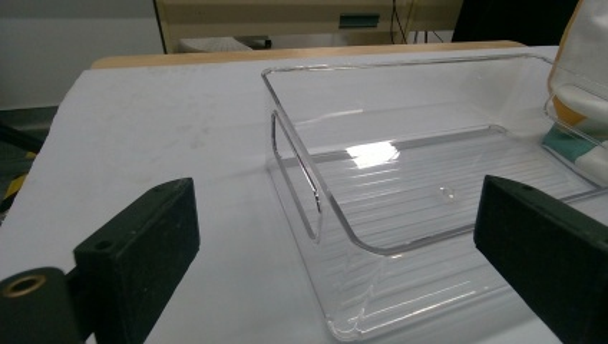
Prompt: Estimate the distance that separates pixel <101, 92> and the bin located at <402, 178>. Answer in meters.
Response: Just about 0.319 m.

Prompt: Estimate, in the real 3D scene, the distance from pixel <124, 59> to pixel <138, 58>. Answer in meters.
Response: Around 0.019 m, point to point.

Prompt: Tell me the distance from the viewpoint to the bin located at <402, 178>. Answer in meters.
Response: It's about 0.253 m away.

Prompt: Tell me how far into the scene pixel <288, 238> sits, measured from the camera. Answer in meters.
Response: Its depth is about 0.199 m.

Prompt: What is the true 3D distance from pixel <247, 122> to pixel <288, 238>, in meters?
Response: They're about 0.145 m apart.

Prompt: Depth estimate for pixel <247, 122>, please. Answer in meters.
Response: The camera is 0.303 m from pixel <247, 122>.

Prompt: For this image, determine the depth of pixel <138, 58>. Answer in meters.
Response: 0.451 m, roughly.

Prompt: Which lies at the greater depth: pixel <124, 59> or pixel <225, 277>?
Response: That's pixel <124, 59>.

